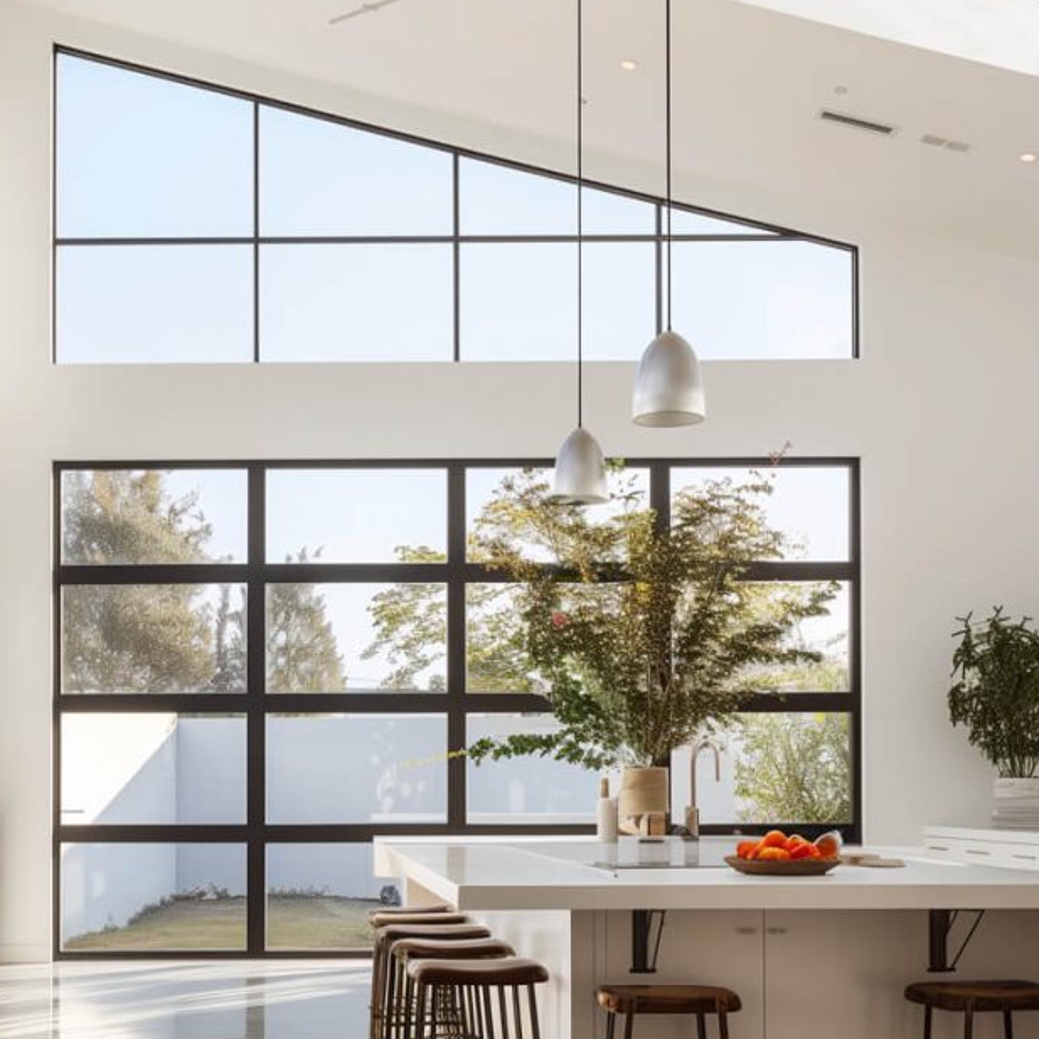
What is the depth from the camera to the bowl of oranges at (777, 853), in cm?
459.0
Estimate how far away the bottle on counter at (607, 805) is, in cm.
607.6
